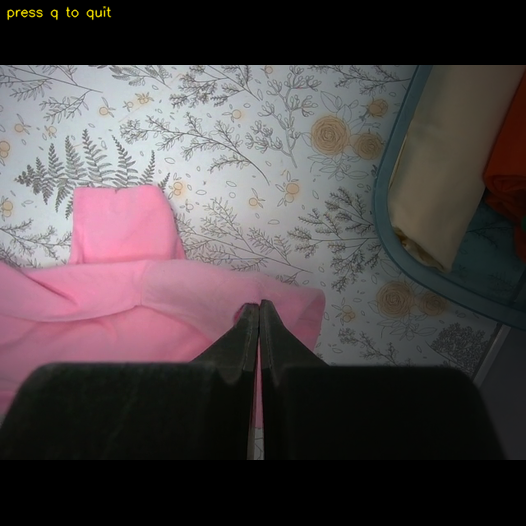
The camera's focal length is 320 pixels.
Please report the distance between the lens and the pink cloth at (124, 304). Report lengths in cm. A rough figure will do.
31
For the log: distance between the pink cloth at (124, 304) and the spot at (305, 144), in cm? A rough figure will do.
24
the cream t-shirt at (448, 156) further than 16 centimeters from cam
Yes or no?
Yes
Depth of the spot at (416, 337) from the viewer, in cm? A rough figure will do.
34
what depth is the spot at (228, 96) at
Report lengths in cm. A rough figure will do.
32
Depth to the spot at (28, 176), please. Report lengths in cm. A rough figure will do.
33
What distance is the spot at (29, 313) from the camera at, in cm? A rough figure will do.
31
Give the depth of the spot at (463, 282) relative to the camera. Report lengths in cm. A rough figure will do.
34
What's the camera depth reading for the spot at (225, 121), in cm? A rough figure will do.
33
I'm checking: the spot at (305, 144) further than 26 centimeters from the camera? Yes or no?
Yes
